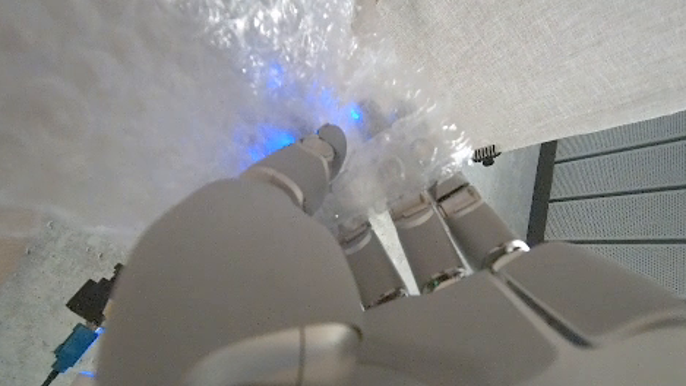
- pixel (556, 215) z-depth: 140 cm
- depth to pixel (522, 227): 147 cm
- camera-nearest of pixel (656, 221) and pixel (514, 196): pixel (656, 221)
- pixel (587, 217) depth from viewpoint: 130 cm
